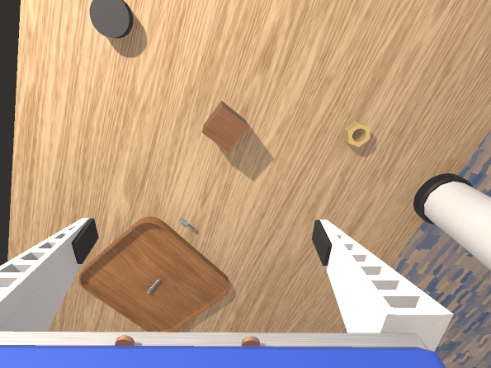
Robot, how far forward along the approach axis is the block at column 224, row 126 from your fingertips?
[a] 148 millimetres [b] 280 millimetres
b
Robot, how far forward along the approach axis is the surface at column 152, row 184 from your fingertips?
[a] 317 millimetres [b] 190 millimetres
a
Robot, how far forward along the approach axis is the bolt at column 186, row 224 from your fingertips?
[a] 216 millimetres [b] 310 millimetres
b
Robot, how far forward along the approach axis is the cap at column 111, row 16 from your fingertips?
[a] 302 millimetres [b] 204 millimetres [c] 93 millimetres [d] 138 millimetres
a
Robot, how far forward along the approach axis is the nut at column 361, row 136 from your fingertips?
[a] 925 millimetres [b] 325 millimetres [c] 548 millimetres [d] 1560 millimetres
b
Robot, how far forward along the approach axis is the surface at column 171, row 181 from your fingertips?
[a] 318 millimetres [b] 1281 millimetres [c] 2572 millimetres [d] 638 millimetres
a
